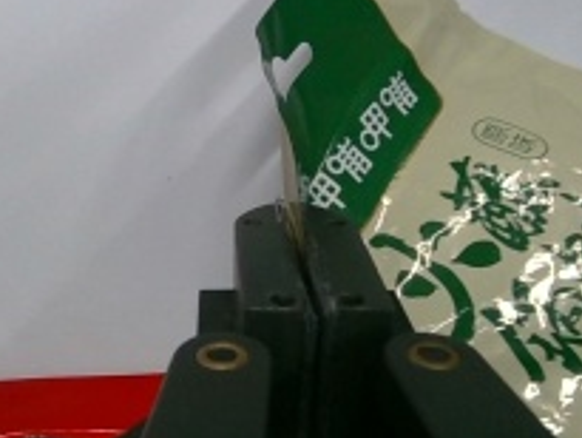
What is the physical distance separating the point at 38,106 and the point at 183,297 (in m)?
0.063

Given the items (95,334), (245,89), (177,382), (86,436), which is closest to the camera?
(177,382)

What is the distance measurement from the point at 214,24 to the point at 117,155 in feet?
0.154

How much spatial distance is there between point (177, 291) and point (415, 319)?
1.97 inches

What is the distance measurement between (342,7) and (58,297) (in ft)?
0.309

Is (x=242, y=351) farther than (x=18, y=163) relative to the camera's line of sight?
No

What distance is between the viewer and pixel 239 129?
0.497 feet

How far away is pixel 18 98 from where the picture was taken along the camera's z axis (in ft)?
0.491

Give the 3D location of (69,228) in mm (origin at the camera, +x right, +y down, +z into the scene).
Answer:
(-51, 2, 136)

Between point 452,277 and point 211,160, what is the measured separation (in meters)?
0.061

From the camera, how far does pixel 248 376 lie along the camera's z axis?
69mm

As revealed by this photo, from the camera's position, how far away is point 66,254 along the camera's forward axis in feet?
0.439

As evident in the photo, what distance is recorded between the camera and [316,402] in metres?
0.082

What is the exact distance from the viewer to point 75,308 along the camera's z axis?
129 mm

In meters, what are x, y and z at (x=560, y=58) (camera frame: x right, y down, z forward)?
(0.070, -0.042, 0.170)

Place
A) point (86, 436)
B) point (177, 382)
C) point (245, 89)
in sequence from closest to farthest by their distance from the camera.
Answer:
point (177, 382), point (86, 436), point (245, 89)

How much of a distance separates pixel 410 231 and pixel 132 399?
68mm

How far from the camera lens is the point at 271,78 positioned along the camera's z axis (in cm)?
12.0

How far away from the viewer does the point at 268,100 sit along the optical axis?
6.14 inches

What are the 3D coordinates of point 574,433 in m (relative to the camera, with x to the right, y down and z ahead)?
(0.050, 0.038, 0.116)

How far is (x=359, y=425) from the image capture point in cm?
8.2

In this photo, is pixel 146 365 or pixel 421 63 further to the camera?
pixel 421 63
